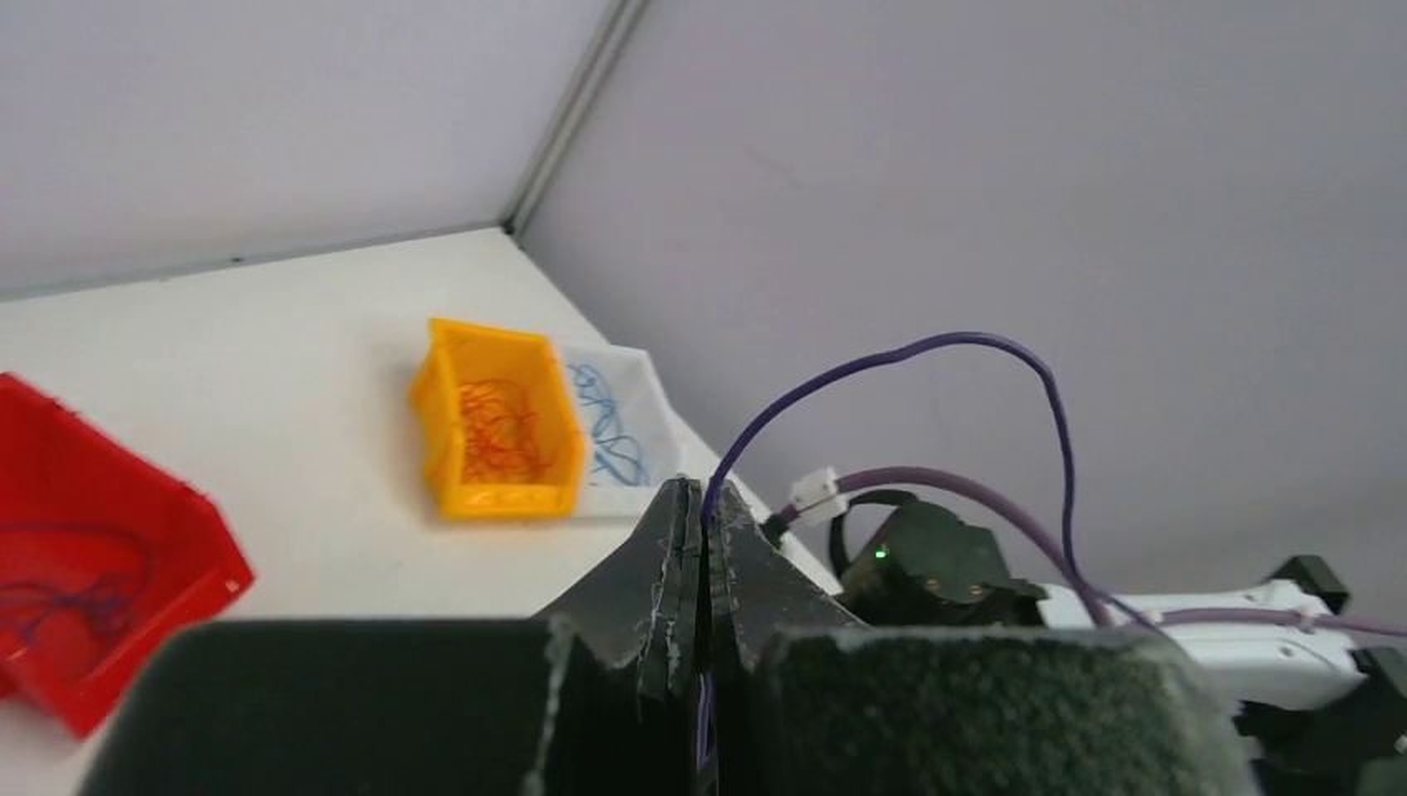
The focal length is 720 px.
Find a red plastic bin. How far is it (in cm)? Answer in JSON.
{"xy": [125, 564], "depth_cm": 45.0}
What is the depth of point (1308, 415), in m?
0.65
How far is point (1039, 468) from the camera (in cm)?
76.6
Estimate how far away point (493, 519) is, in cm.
63.5
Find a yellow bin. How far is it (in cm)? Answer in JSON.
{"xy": [505, 448], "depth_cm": 68.3}
